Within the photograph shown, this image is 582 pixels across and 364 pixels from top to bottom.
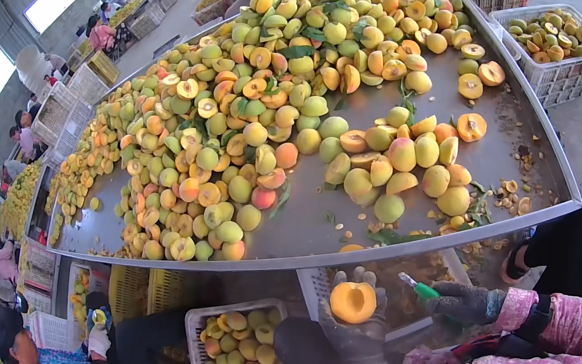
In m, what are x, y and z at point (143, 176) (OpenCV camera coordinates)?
(-0.486, -0.010, 0.822)

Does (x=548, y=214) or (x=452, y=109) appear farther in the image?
(x=452, y=109)

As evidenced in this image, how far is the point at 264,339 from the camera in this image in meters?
0.636

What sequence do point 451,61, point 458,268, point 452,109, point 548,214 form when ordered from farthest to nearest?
1. point 451,61
2. point 452,109
3. point 458,268
4. point 548,214

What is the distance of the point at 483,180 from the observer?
453 millimetres

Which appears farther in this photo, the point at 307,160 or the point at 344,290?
the point at 307,160

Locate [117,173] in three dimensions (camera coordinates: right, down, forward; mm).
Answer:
(-789, -23, 1078)

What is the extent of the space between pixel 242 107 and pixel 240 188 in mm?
201

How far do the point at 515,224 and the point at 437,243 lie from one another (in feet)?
0.487

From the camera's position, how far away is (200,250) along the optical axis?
0.652 metres

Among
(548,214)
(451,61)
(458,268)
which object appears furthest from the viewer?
(451,61)

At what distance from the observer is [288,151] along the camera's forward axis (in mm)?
650

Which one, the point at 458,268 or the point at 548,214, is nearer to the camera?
the point at 548,214

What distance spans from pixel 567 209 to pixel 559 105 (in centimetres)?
85.2

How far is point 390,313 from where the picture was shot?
1.934 feet

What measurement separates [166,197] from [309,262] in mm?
463

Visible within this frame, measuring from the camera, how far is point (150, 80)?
101.6 centimetres

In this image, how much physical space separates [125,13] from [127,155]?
13.038ft

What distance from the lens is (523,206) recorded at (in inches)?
15.10

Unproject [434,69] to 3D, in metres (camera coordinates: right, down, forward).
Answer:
(0.367, -0.297, 0.615)

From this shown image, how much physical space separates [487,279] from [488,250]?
0.337 feet

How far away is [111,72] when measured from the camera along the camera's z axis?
307.5 cm

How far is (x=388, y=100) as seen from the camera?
664mm
